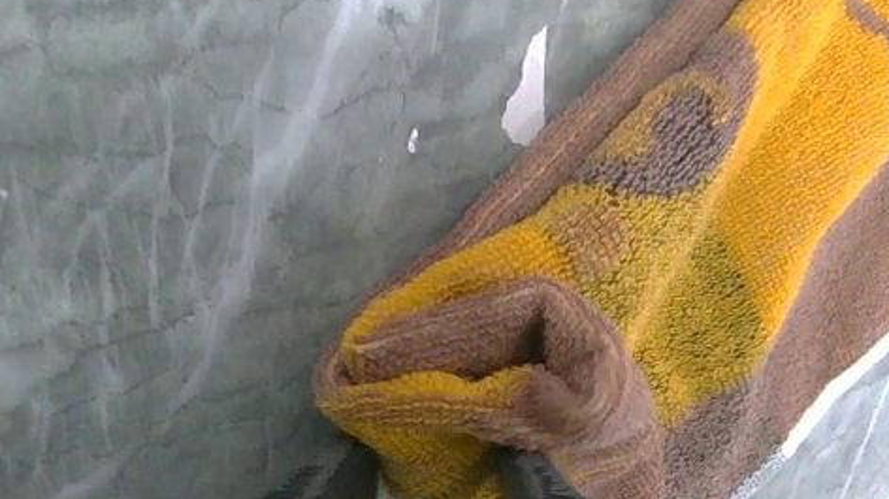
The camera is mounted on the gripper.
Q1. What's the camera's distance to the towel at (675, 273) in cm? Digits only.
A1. 16.6

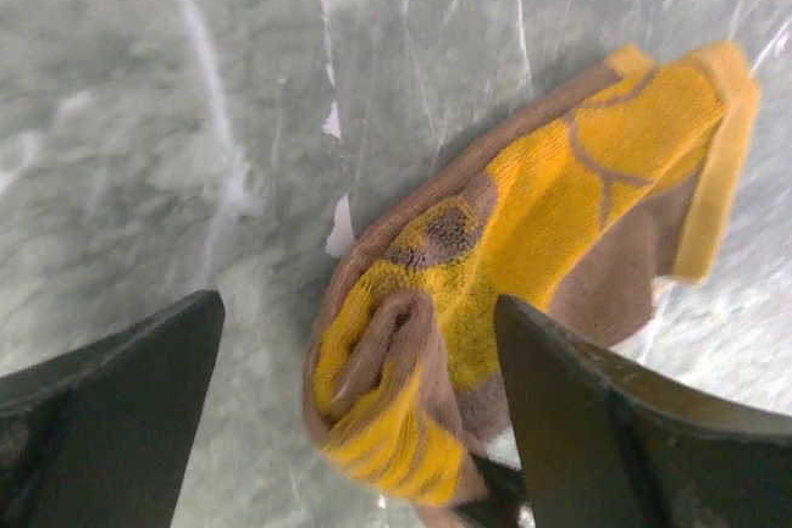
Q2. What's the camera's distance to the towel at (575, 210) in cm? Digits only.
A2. 19.2

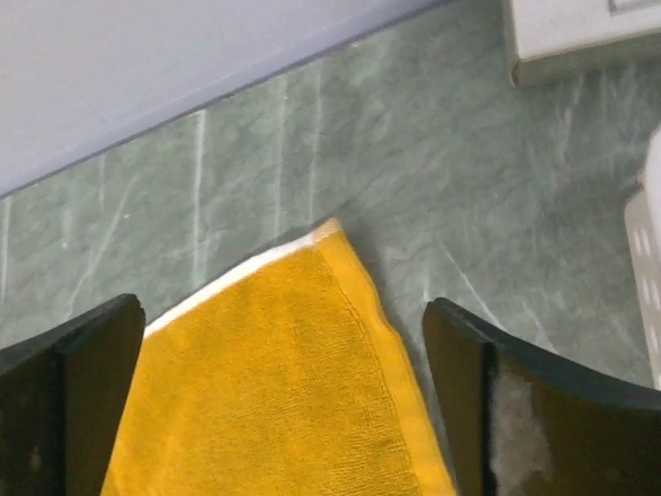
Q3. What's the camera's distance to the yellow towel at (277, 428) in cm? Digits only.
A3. 22.0

